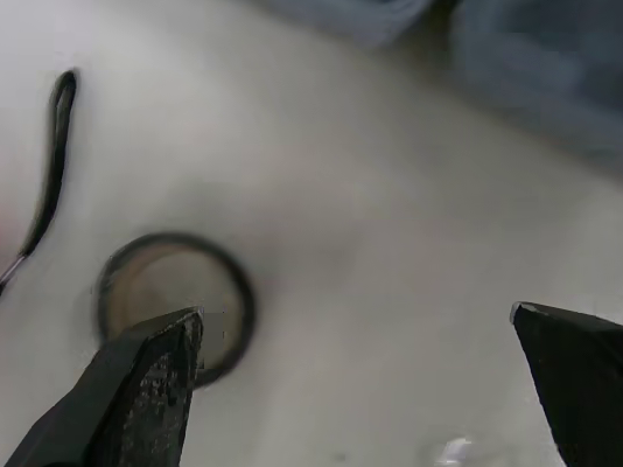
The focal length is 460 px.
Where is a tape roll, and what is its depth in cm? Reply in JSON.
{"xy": [239, 307], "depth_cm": 13.0}
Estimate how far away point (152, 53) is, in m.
0.132
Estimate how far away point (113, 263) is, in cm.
13.0
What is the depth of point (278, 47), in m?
0.132
